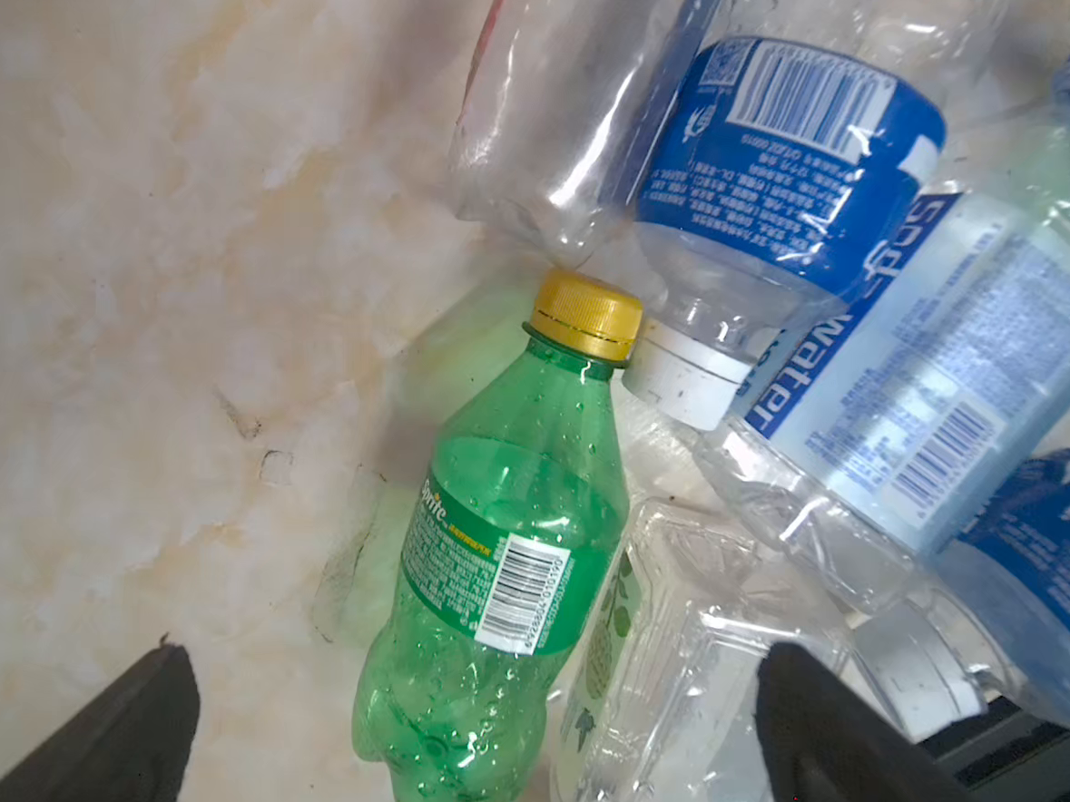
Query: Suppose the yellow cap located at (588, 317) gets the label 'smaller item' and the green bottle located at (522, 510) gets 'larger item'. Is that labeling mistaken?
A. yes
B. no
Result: B. no
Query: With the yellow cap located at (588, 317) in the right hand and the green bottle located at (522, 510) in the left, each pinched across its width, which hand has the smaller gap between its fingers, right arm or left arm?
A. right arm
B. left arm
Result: A. right arm
